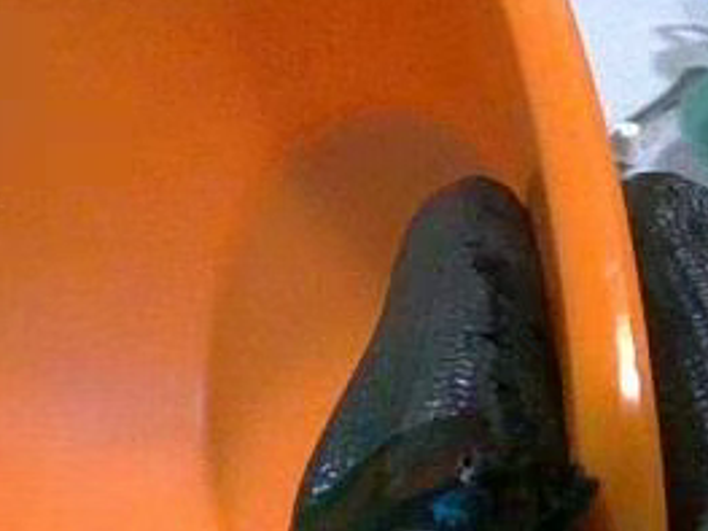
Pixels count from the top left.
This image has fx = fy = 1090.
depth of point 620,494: 6.3 cm
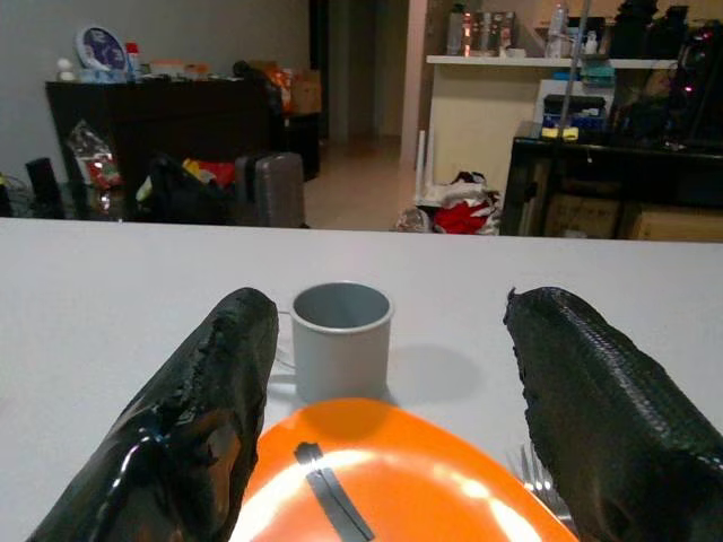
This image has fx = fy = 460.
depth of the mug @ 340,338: 32.7 cm
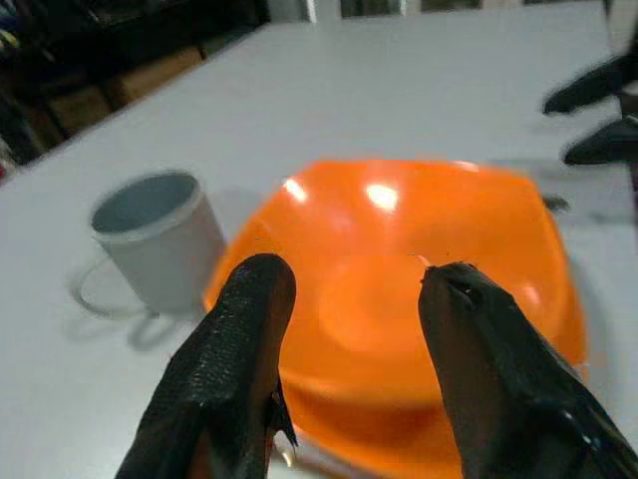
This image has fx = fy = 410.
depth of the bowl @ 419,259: 27.7 cm
